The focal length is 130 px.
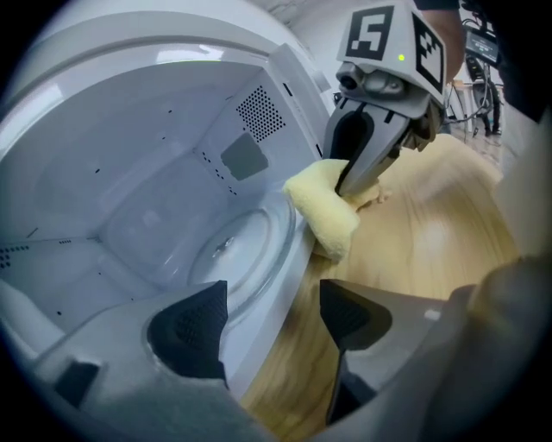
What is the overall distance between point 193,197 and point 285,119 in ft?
0.886

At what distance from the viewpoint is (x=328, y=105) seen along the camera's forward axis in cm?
15.7

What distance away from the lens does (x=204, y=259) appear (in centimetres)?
20.4

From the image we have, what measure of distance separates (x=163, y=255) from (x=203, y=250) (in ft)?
0.376

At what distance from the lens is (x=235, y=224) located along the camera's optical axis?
0.243 meters

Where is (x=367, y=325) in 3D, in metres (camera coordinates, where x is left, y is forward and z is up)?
(-0.040, 0.040, -0.047)

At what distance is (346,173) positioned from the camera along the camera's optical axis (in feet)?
0.402

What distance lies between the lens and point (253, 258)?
14.7 centimetres

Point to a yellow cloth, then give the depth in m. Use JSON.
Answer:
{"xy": [324, 212], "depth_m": 0.083}

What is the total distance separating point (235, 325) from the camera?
0.289 feet

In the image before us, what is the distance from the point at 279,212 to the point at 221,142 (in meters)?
0.183

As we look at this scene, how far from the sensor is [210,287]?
0.067 meters

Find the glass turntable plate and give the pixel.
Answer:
(238,245)

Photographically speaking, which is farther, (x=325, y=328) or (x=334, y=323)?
(x=325, y=328)

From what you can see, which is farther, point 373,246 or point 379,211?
point 379,211

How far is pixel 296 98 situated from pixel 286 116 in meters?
0.043

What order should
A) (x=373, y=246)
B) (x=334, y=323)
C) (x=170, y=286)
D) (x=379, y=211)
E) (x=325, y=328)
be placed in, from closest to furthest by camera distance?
(x=334, y=323)
(x=325, y=328)
(x=373, y=246)
(x=379, y=211)
(x=170, y=286)

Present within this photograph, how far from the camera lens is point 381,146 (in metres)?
0.086

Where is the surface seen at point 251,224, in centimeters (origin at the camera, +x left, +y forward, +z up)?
(4.1, 21.3, -1.0)
